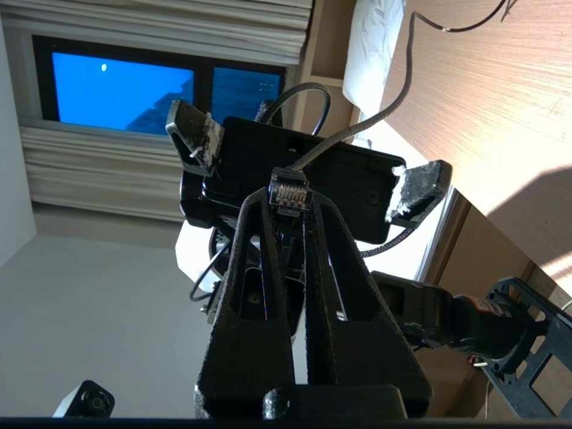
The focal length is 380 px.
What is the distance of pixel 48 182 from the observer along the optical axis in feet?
8.291

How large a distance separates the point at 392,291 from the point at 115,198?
2.463 metres

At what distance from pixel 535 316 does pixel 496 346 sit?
0.075 meters

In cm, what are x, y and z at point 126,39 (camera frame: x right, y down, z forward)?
(-95.1, -103.7, 222.4)

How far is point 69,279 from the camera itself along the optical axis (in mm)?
2226

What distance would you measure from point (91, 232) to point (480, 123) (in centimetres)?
261.2

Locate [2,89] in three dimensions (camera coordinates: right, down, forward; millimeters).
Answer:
(-1665, -736, 2135)

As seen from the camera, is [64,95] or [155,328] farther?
[64,95]

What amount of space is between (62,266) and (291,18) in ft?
6.583

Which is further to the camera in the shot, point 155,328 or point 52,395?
point 155,328

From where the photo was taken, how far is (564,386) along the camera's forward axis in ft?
1.564

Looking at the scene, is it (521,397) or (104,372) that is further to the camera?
(104,372)

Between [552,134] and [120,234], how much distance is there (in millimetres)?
2625

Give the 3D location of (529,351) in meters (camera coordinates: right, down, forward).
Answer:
(0.322, 0.183, 0.536)

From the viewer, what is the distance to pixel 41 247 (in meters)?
2.434

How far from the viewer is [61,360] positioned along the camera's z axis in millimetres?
1758

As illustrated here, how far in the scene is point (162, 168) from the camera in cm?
251.6

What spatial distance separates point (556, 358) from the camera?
497 mm

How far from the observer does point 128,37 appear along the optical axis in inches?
87.38

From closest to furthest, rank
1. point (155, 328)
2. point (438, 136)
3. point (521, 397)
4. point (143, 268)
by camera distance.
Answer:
1. point (521, 397)
2. point (438, 136)
3. point (155, 328)
4. point (143, 268)

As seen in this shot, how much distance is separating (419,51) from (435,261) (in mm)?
719

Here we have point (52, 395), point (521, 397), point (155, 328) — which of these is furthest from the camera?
point (155, 328)

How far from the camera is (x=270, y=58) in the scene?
230.1 centimetres
